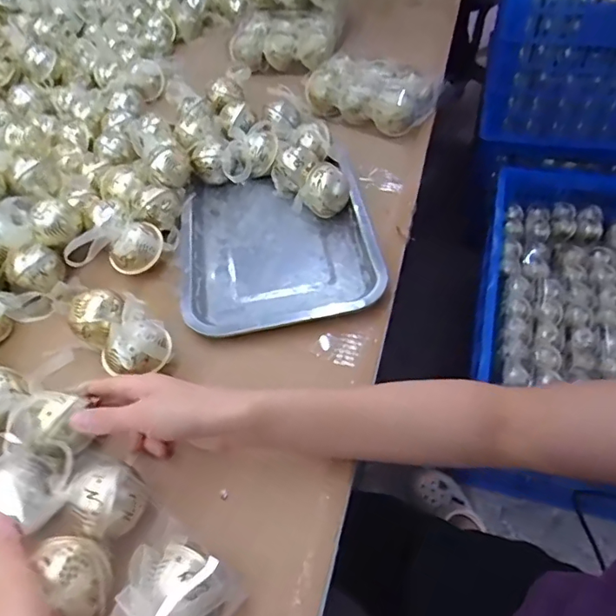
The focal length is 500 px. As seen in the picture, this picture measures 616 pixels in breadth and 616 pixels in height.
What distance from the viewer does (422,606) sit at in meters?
0.601

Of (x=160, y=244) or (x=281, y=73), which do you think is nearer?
(x=160, y=244)

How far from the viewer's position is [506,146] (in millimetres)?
1380

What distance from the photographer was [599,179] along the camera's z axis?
1.276 meters

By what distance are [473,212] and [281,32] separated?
38.12 inches

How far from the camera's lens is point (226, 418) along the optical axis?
368 mm

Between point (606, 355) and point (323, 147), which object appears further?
point (606, 355)

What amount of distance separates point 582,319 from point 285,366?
2.566ft

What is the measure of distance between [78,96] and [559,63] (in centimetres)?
107.9

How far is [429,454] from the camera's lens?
0.386 metres

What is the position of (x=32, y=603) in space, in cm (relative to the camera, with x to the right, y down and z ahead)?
(-15.9, 17.0, 29.5)

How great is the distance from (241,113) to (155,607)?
1.904ft

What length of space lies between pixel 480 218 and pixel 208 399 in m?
1.429

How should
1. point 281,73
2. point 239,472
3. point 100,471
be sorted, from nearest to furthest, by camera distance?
1. point 100,471
2. point 239,472
3. point 281,73

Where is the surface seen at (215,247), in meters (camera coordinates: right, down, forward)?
(-0.106, -0.070, 0.590)

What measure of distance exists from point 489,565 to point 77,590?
486mm

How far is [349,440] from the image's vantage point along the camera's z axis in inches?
15.31

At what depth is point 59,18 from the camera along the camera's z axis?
2.868 ft

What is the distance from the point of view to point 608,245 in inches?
45.59

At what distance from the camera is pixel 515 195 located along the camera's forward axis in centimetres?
135.6

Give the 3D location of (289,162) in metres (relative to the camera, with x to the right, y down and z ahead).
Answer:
(-0.021, -0.173, 0.601)

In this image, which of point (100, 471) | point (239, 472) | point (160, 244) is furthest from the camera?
point (160, 244)
